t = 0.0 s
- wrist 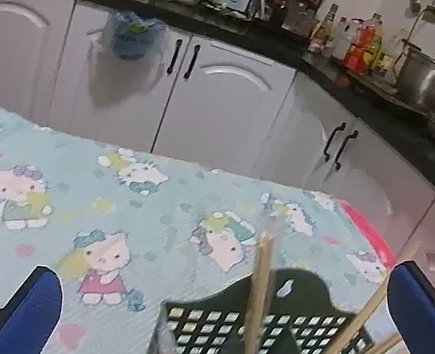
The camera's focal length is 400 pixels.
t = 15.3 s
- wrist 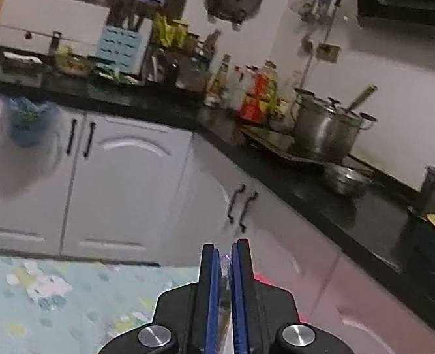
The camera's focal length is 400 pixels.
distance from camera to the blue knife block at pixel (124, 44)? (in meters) Around 1.74 meters.
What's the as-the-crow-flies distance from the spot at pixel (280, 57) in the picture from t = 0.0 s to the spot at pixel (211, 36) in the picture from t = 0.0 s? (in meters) About 0.26 meters.
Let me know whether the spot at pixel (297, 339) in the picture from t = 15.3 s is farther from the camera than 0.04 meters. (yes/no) yes
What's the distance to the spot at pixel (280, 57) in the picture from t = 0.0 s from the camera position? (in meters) Looks like 1.37 meters.
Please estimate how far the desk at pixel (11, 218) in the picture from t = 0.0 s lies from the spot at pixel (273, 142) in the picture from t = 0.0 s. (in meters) I'd say 1.17 meters.
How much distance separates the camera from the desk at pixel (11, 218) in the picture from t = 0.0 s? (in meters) Roughly 0.43 meters.
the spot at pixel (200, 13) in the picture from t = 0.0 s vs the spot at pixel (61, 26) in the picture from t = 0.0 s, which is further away Farther: the spot at pixel (200, 13) in the picture from t = 0.0 s
